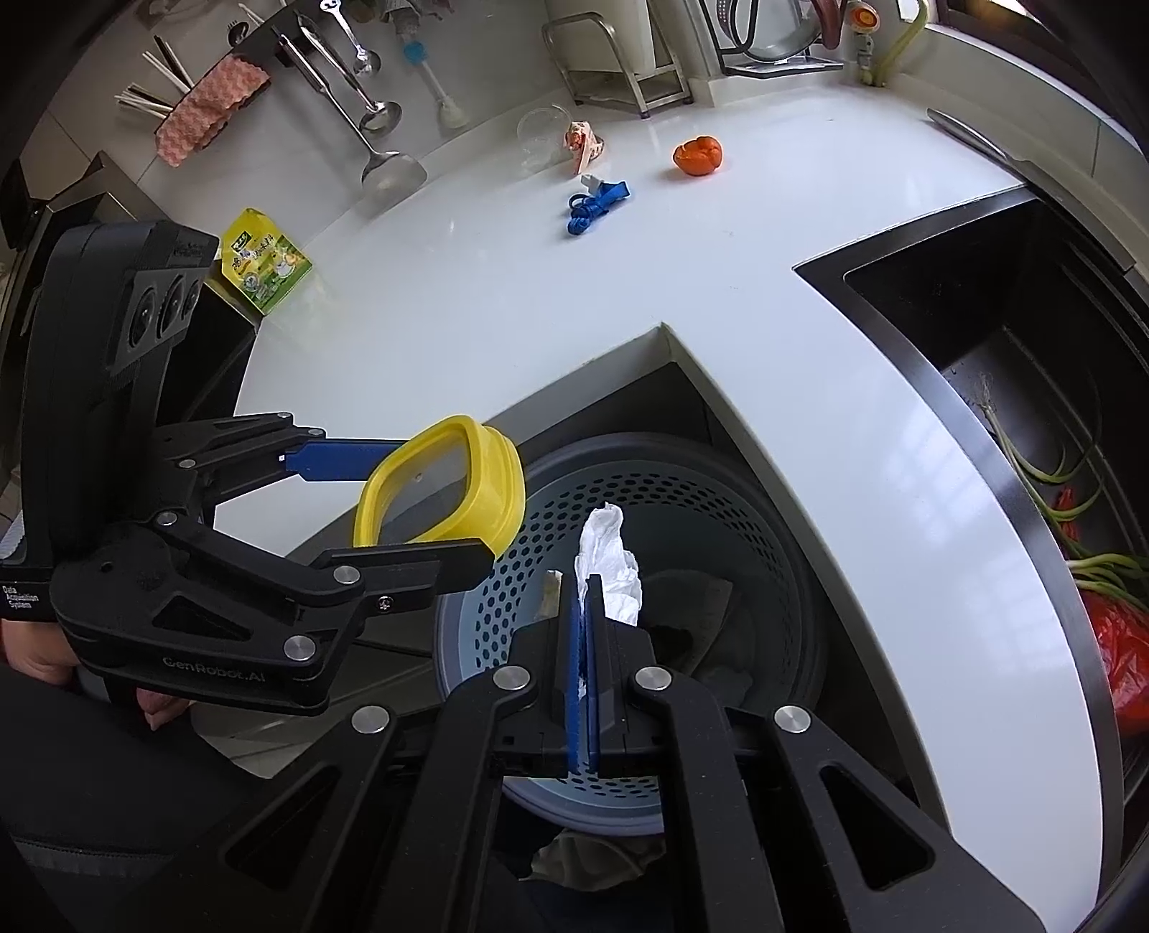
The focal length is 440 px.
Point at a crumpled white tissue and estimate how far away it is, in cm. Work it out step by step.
Location: (611, 560)
Opposite edges: (573, 567), (637, 563)
Size in pixels = √((637 − 573)² + (567 − 563)²) = 64 px
Real size ≈ 2.2 cm
Depth = focal length × real size / size in pixels = 440 × 2.2 / 64 = 15.1 cm
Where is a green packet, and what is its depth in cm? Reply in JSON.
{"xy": [266, 262], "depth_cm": 53.3}
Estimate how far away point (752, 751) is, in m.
0.07
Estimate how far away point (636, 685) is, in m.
0.08
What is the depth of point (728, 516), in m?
0.32
